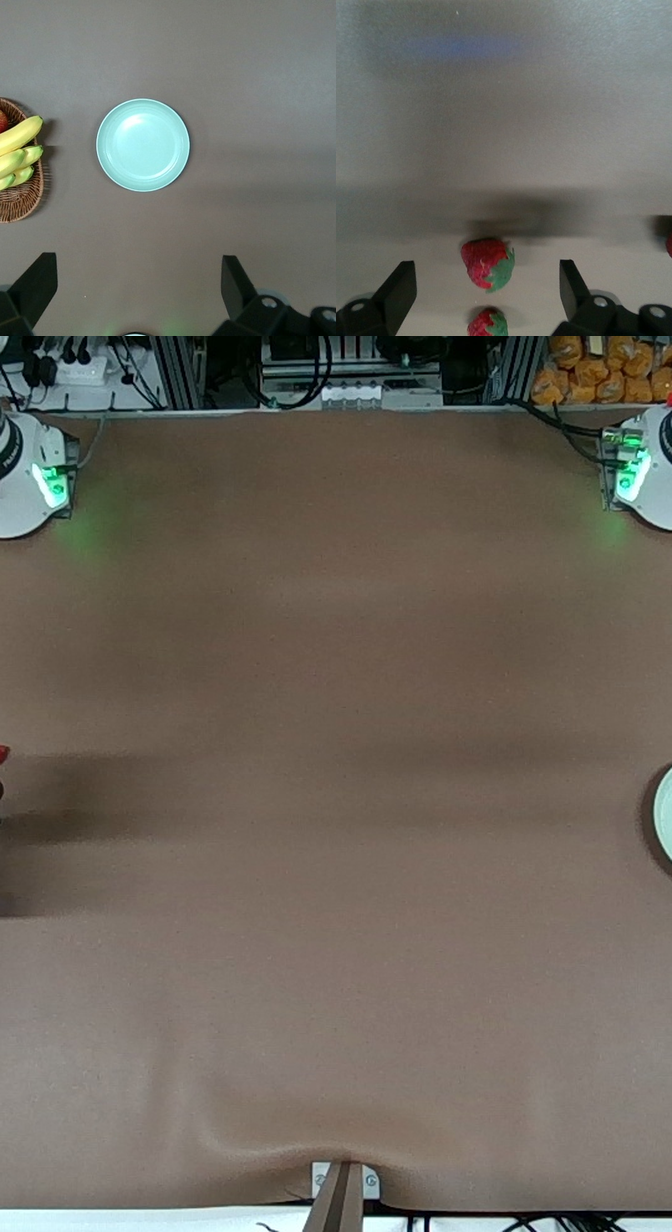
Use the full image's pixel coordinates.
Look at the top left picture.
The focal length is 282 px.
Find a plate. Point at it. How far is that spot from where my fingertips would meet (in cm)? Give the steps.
Where the fingertips would meet: at (139, 271), depth ≈ 16.4 cm
Plate: at (142, 144), depth ≈ 61.8 cm
Forward = object depth - fingertip depth = 61.8 - 16.4 = 45.4 cm
Right of the fingertips ≈ -2.1 cm
Down from the fingertips ≈ -10.8 cm
Total distance = sqrt(forward^2 + right^2 + down^2) = sqrt(45.4^2 + (-2.1)^2 + (-10.8)^2) = 46.7 cm
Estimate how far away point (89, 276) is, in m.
0.679
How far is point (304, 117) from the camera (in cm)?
60.8
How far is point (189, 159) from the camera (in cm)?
62.6
